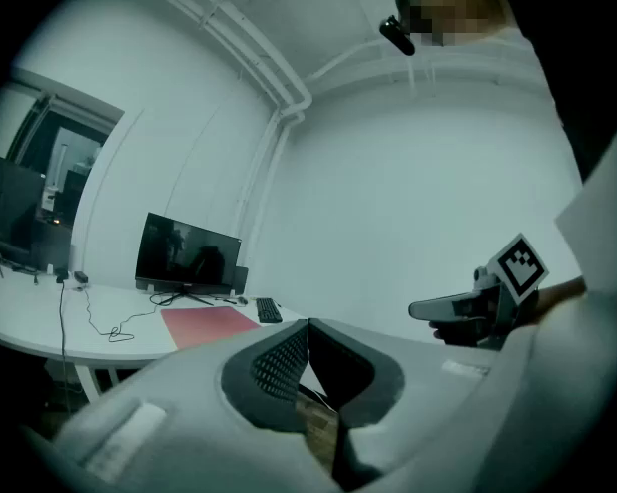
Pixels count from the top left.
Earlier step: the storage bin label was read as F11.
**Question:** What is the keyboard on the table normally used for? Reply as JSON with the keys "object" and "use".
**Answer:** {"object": "keyboard", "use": "typing text and commands into a computer"}

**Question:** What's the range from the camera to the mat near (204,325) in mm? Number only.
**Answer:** 586

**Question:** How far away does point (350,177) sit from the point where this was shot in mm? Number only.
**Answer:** 1255

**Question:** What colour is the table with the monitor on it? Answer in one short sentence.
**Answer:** The table is white.

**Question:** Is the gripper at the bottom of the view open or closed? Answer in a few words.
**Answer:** Closed, with fingertips touching.

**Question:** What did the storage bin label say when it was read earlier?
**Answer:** The storage bin label said F11.

